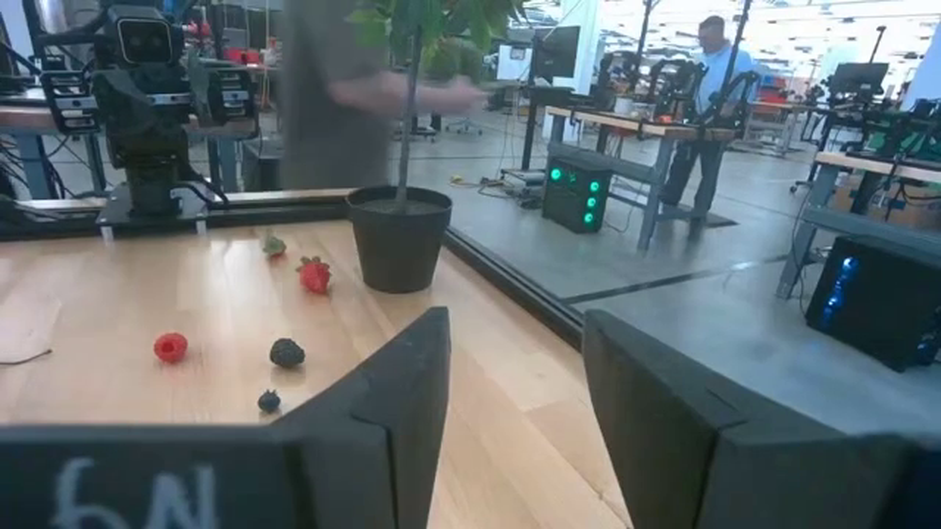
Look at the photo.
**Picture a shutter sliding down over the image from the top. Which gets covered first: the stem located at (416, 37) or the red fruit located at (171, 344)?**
the stem

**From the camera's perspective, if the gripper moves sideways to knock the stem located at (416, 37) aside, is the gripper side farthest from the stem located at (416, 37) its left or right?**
right

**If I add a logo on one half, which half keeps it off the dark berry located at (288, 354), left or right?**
right

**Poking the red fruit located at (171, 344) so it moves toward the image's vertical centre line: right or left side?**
left

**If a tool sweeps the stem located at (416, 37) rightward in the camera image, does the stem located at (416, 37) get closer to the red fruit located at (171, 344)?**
no

